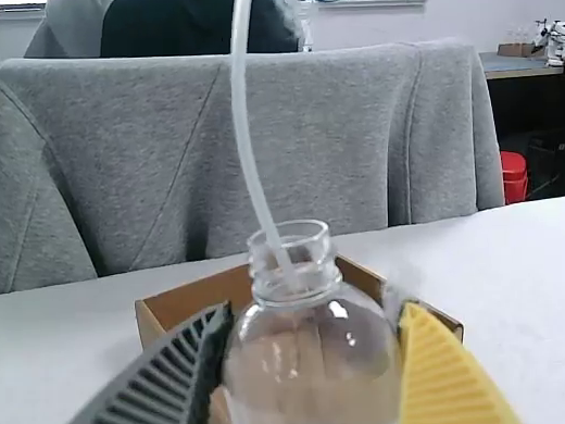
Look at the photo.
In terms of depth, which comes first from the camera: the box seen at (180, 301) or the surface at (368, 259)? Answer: box seen at (180, 301)
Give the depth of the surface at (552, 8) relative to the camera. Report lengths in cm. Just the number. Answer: 243.1
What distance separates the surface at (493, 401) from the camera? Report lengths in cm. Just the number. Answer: 9.0
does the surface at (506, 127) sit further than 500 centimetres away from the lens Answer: No.
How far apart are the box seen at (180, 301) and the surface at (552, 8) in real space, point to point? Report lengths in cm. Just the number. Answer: 272.6
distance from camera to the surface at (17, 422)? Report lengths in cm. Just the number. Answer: 31.4
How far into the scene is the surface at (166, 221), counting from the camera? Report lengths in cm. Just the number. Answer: 50.0
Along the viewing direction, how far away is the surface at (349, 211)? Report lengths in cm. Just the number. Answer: 53.3
